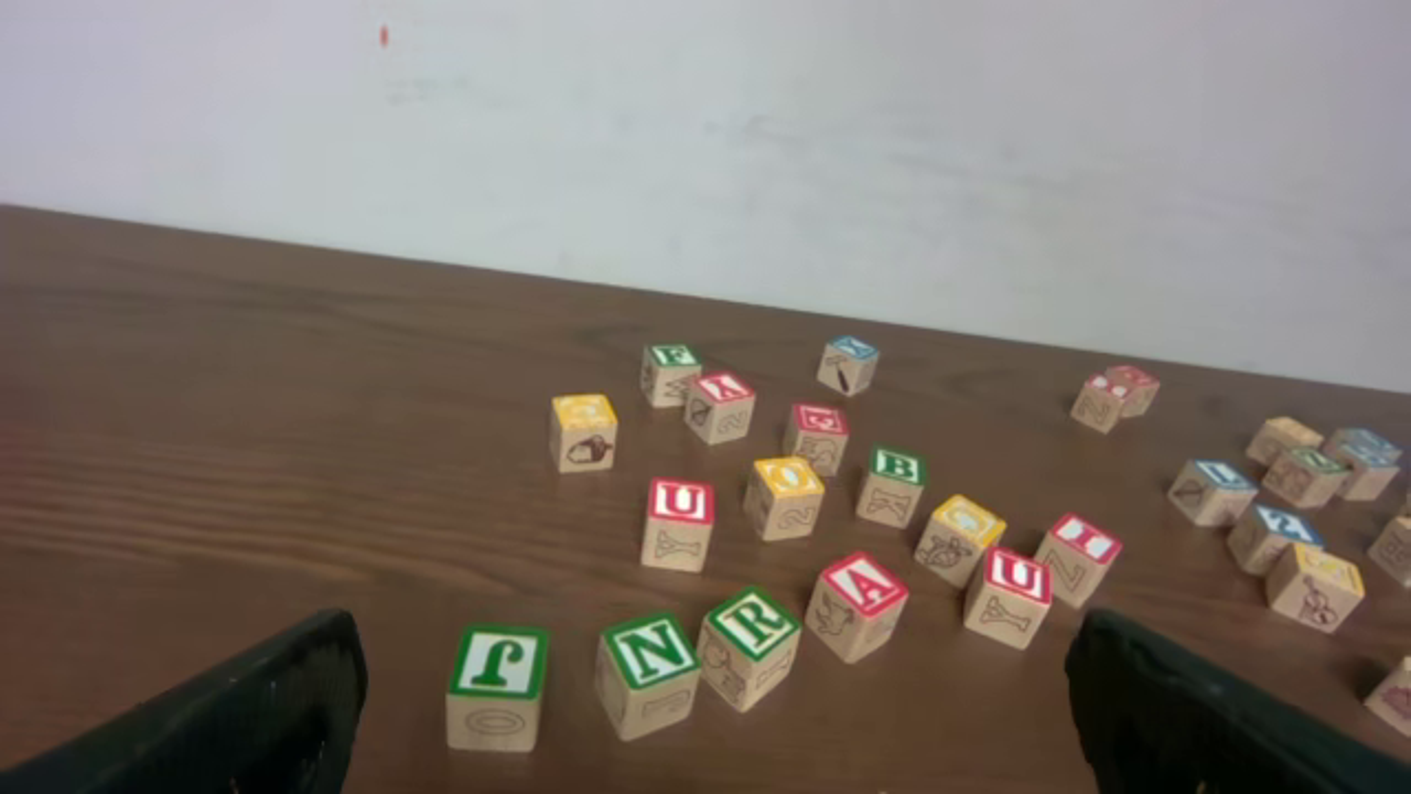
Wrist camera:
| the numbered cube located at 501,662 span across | 1.2 in |
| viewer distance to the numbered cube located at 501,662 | 9.7 in |
